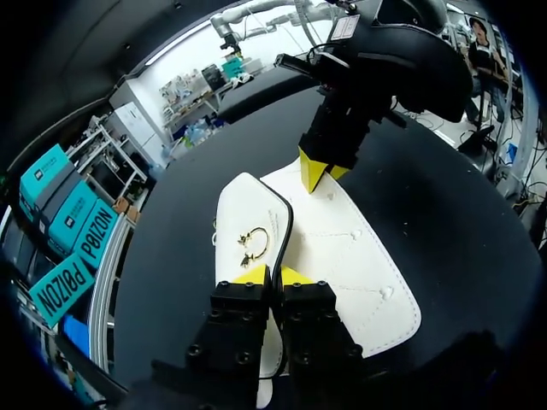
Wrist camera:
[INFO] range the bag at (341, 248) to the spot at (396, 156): 6 inches
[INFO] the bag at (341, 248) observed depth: 5 inches
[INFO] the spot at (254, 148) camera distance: 15 inches
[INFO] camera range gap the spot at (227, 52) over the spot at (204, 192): 109 inches
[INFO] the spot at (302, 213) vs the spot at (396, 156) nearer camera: The spot at (302, 213)
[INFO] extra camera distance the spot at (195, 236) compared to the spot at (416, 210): 5 inches
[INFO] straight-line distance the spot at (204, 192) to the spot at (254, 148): 5 inches
